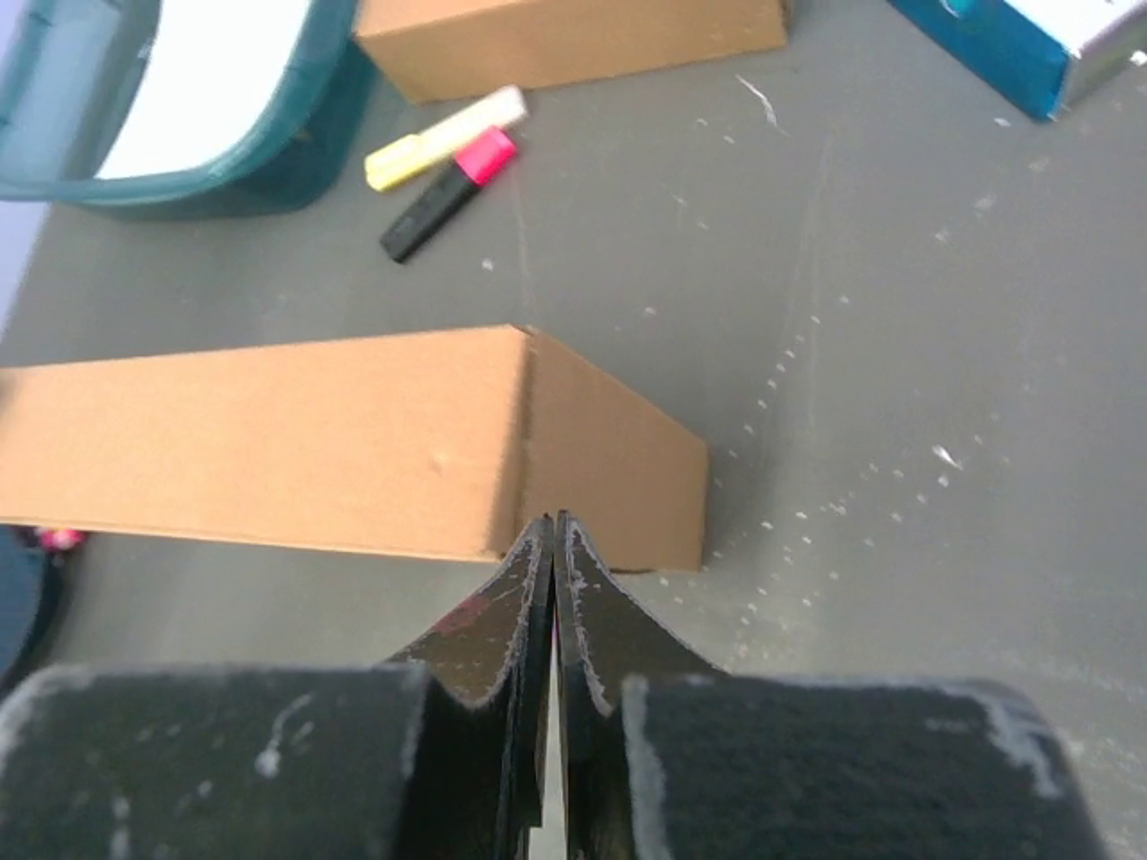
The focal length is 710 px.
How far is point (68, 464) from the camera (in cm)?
23.8
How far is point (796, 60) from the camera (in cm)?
38.0
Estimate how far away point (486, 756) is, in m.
0.048
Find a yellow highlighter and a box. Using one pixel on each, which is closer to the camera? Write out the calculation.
Yellow highlighter: at (413, 153), depth ≈ 45.9 cm
Box: at (420, 447), depth ≈ 18.0 cm
Depths: 18.0 < 45.9
Closer to the camera: box
